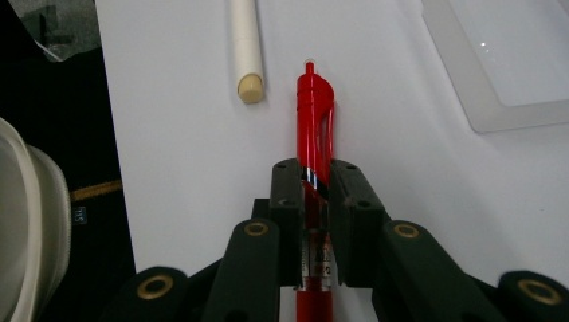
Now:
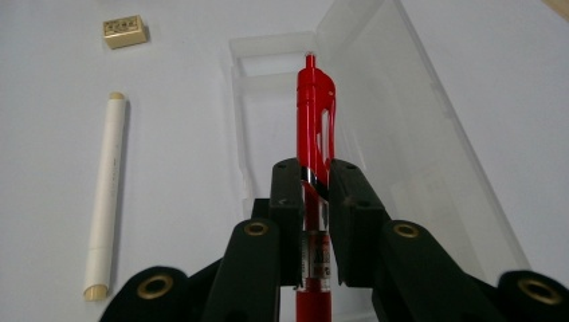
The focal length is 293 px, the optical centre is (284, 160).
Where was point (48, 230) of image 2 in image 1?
[173, 39]
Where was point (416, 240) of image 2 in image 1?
on the gripper
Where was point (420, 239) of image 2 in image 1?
on the gripper
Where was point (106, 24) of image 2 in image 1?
out of view
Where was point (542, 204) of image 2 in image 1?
out of view
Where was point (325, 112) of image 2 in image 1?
moved
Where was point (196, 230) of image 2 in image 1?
[358, 35]
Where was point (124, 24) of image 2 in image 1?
out of view
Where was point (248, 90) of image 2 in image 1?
out of view
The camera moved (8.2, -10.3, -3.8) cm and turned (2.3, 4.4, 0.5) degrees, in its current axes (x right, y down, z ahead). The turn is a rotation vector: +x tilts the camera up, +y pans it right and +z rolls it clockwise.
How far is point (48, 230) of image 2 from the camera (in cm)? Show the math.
Match in image 1: (173, 39)
Lens distortion: small
Without the rotation = (173, 39) rotated by (-2.3, -4.4, -0.5) degrees = (147, 50)
Disparity in y = 50 − 230 = -180 px
Pixels from centre = 50 − 160 = -110 px
Depth = (focal length × move down − pixels from centre × move ahead) ÷ disparity = (293 × (-10.3) − (-110) × (-3.8)) ÷ (-180) = (-3017.9 − 418) ÷ (-180) = -3435.9 ÷ (-180) = 19.1 cm
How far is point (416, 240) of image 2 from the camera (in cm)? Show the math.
Match in image 1: it moves with the camera, so can't triangulate
Depth ≈ 6.2 cm
